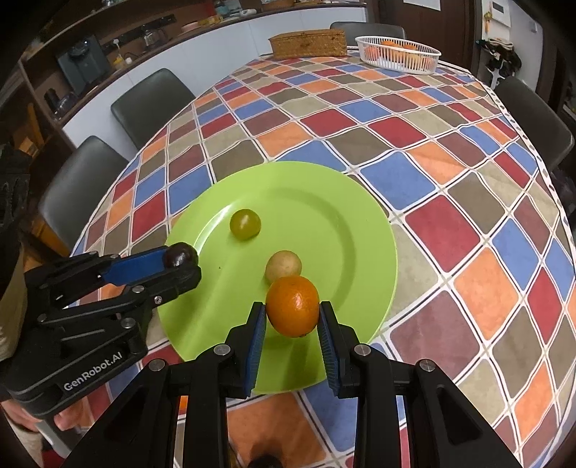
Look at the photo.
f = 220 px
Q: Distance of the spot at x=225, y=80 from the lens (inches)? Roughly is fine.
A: Estimated at 22 inches.
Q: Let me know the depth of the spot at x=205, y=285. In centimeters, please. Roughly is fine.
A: Estimated at 20 centimeters.
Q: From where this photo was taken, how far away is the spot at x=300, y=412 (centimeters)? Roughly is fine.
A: 13 centimeters from the camera.
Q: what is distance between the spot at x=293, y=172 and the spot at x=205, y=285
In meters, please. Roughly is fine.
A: They're about 0.15 meters apart.
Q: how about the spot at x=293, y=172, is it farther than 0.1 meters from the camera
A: yes
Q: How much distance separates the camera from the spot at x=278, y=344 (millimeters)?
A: Around 155 millimeters.
